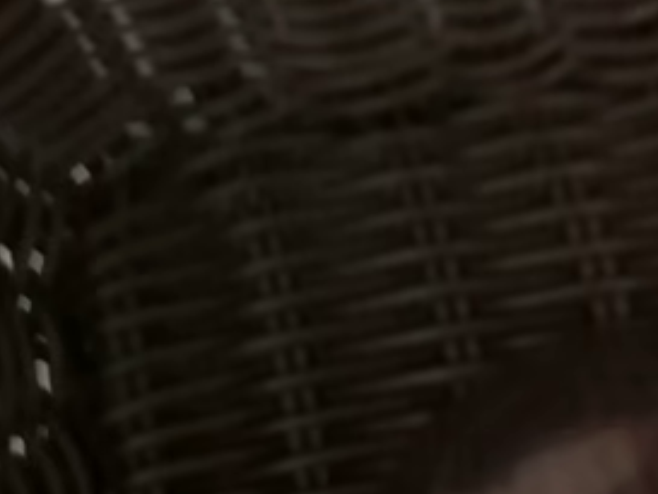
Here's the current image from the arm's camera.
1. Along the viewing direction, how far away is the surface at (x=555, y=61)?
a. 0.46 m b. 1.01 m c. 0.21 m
c. 0.21 m
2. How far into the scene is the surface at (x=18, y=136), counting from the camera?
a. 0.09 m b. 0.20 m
b. 0.20 m
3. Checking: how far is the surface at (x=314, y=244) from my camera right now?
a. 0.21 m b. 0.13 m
a. 0.21 m
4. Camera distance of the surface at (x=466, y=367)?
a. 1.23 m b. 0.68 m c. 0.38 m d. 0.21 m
d. 0.21 m
